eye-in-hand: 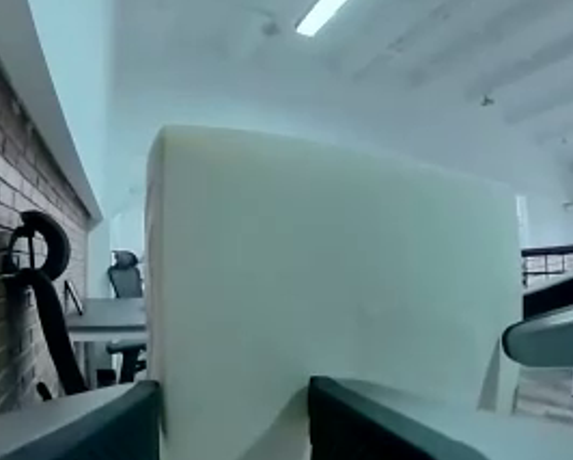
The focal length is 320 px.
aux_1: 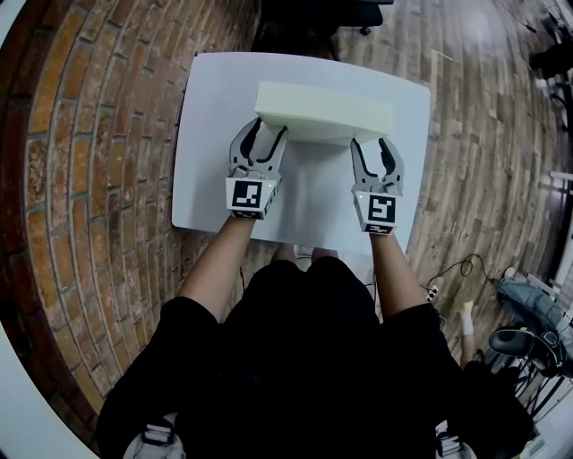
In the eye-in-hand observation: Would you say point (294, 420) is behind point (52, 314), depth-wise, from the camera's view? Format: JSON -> {"value": false}
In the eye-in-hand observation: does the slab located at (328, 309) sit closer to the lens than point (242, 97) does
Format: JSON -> {"value": true}
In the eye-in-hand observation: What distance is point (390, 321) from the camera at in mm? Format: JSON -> {"value_mm": 119}
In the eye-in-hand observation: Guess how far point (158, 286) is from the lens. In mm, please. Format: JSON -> {"value_mm": 96}
